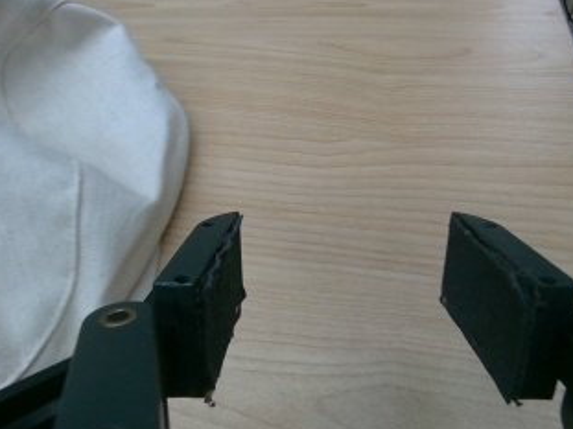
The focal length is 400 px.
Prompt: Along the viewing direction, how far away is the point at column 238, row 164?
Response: 0.207 m

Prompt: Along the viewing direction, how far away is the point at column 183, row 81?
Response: 0.261 m

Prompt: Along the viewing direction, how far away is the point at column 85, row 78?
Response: 0.211 m

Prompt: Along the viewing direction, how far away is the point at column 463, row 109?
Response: 0.213 m

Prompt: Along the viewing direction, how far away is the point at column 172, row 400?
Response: 0.138 m

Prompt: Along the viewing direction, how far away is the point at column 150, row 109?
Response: 0.193 m

